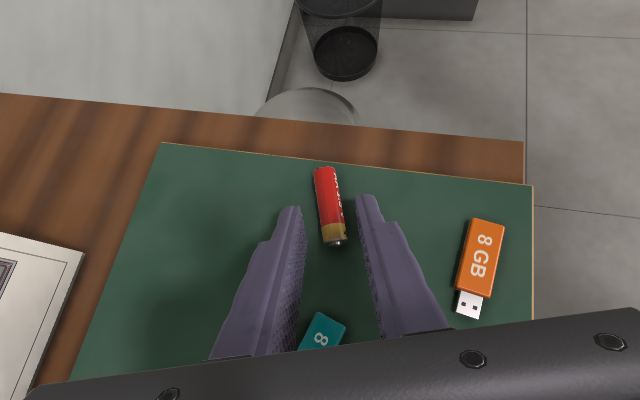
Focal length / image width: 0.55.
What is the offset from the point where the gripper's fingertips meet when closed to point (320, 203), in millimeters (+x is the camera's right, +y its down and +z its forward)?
(-6, -9, 15)

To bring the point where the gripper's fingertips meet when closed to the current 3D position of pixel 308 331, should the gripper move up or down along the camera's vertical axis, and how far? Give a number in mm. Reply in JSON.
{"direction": "down", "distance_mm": 61}

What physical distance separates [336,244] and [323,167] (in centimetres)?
5.0

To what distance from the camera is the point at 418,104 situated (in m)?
1.14

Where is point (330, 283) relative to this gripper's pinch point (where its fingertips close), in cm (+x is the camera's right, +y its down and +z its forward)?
(0.0, 3.8, 0.9)

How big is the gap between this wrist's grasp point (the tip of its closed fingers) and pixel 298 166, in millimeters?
56

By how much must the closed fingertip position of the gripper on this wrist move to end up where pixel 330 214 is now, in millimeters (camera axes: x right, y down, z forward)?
(0, -3, 9)

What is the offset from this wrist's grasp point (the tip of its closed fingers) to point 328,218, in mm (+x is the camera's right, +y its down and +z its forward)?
(-1, 0, 8)

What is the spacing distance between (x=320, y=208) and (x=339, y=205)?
1.2cm

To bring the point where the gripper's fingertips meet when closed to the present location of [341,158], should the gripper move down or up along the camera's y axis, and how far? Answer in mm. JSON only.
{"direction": "up", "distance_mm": 41}

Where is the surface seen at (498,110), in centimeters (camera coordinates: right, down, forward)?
(54.1, -27.1, 109.7)

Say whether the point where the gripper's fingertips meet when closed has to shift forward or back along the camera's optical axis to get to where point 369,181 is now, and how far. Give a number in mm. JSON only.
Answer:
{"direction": "forward", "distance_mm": 29}

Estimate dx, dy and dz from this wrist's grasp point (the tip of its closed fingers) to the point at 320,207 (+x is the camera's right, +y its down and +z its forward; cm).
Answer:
(-0.6, -0.7, 1.4)

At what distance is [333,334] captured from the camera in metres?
0.20

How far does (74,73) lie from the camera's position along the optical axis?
1.527ft

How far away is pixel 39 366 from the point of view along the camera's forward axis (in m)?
0.23

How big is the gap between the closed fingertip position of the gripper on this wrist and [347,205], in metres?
0.03

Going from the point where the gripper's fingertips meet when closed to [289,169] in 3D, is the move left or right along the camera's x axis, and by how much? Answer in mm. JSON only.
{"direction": "left", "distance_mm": 27}

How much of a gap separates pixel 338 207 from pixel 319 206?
1.2cm

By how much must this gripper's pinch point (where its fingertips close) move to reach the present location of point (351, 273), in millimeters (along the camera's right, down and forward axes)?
(13, 33, 9)
